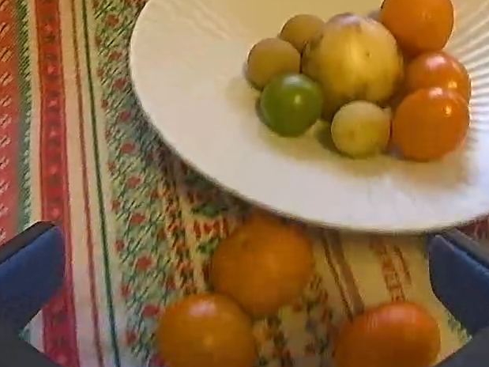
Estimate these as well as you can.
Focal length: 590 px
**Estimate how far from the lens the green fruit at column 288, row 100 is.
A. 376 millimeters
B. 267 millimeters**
B

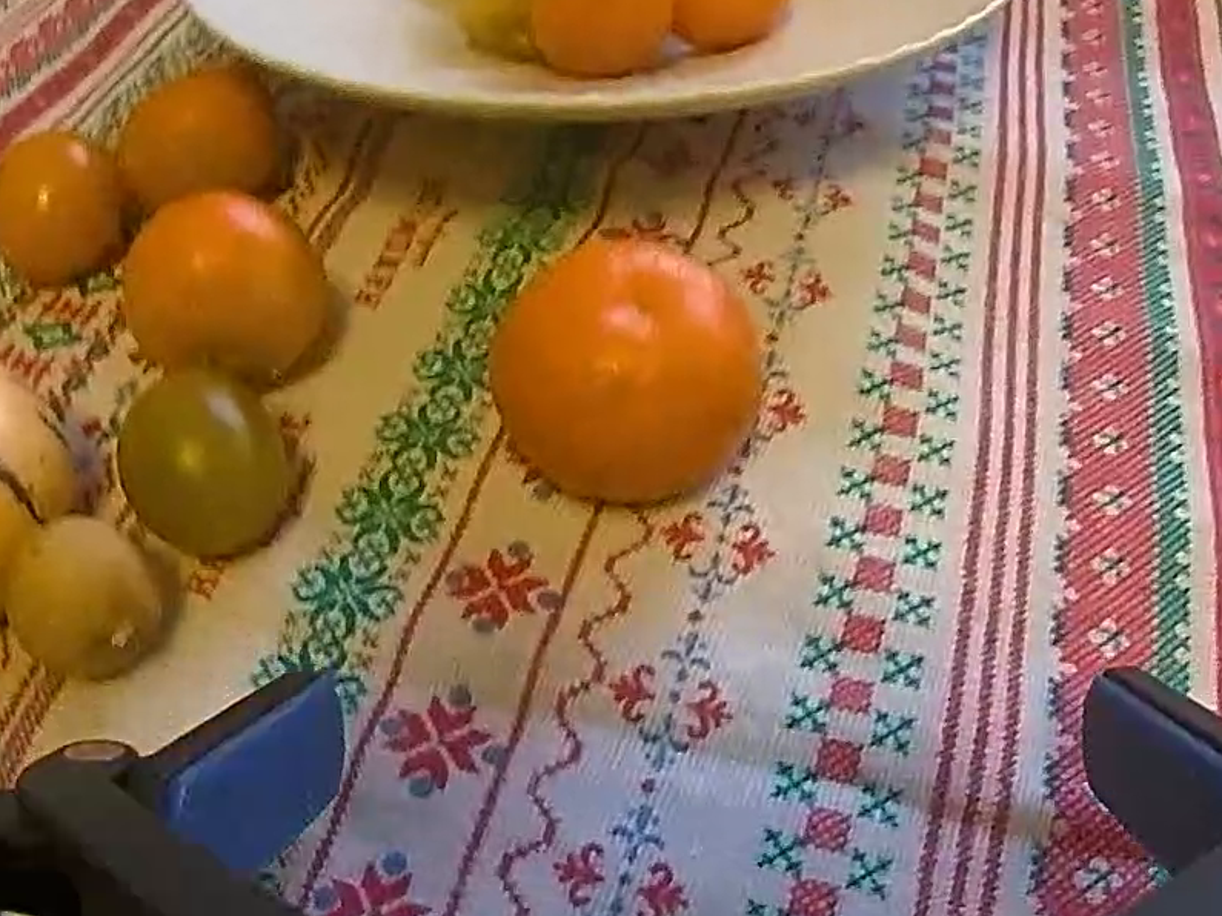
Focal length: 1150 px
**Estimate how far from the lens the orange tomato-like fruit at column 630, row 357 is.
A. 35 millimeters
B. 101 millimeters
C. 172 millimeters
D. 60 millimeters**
C

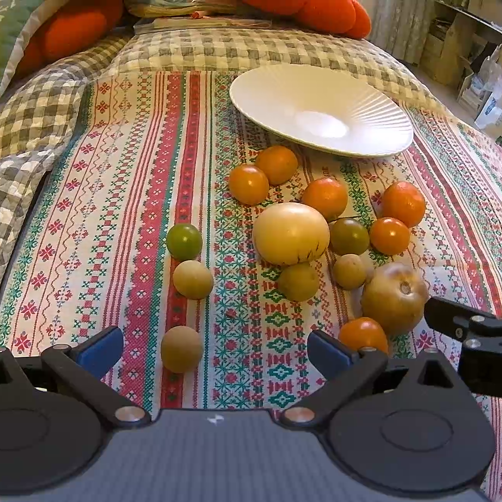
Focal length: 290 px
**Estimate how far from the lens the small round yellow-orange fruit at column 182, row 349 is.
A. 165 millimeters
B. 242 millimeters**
A

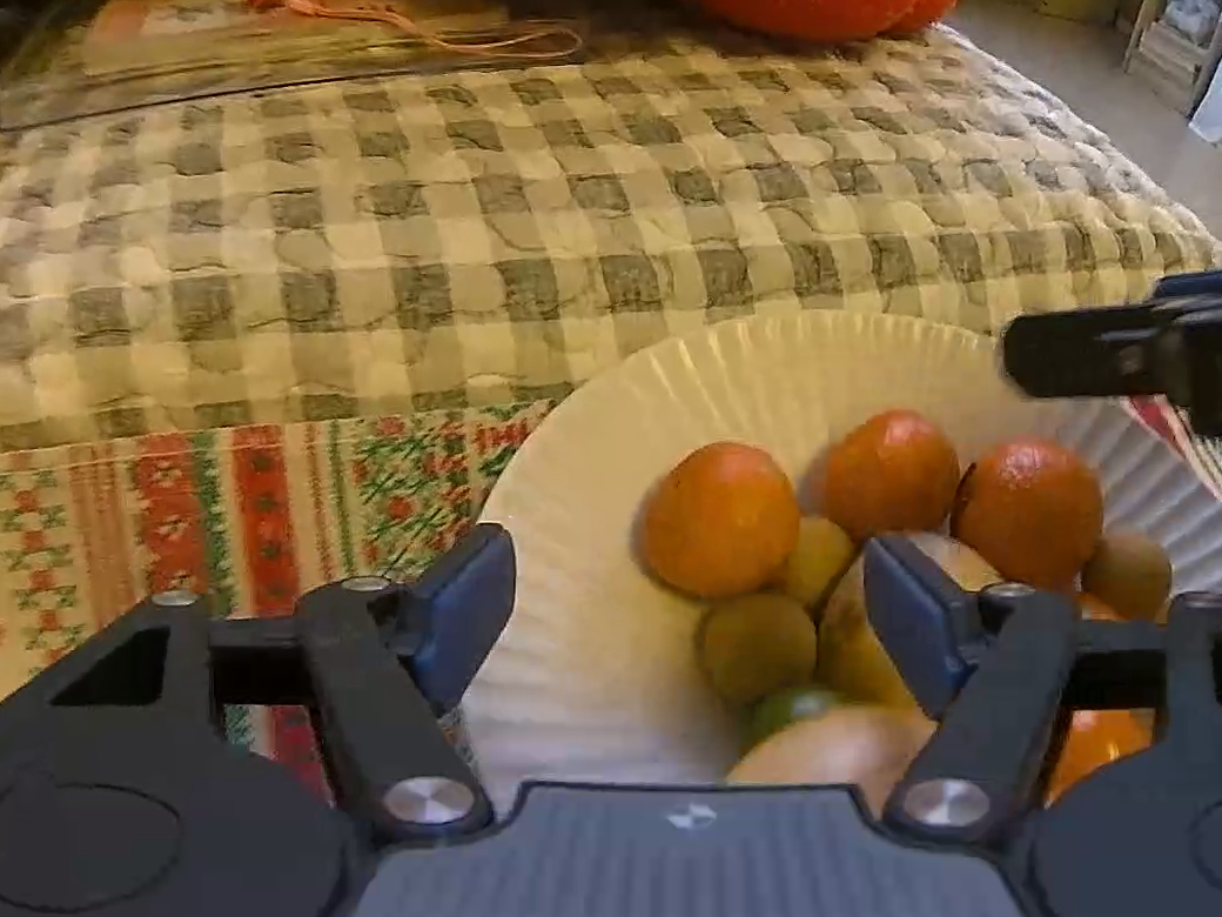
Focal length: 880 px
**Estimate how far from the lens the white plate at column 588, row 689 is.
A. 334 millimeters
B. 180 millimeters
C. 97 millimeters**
B

